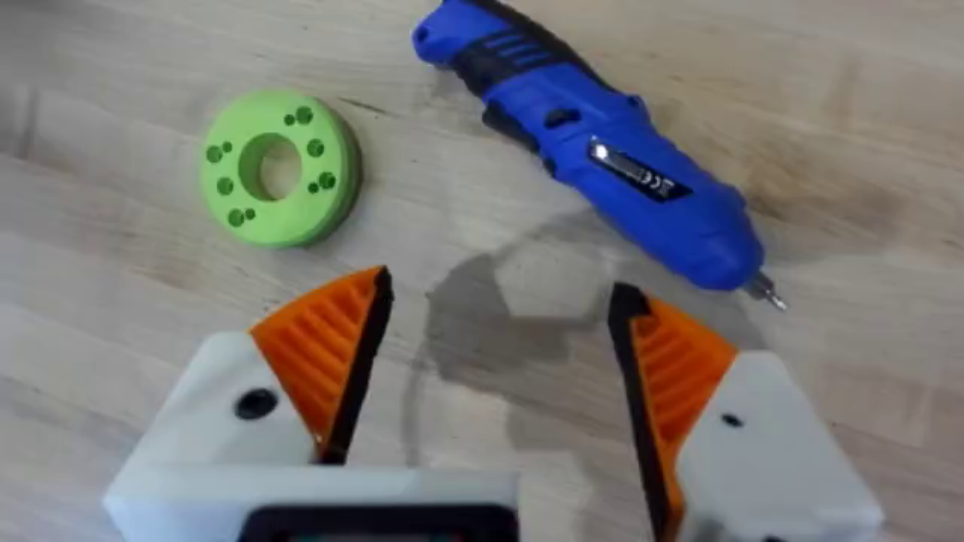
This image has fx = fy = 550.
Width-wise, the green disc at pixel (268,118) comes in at 89 millimeters.
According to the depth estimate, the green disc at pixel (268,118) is 303 millimeters from the camera.
